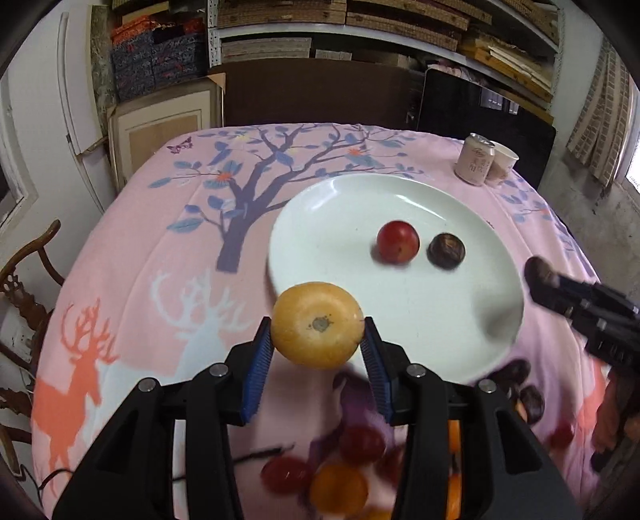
Which object, the white plate at column 344, row 208 or the round yellow fruit at column 318, row 324, has more distance to the camera? the white plate
What is the true 3D distance from the round yellow fruit at column 318, row 324 to the small dark chestnut at column 446, row 250, in millimetres? A rough figure will do. 180 mm
depth of the point at column 507, row 145 relative to the small dark chestnut at column 446, row 250, how much more
I need it in millimetres. A rough figure will do. 678 mm
Depth to the point at column 192, row 70, please. I need it in millimetres. A rough figure will do. 777 mm
How far is the red fruit at column 398, row 242 from where the picture was taken, in millimetres? A rough figure will do. 211 mm
I'd like to know how much farther the point at column 349, row 70 is than the point at column 357, row 137 from where the camera is. I need it in millimetres. A rough figure will do. 359 mm
In terms of depth, which comes first from the camera: the point at column 366, row 91 or the point at column 385, row 258? the point at column 385, row 258
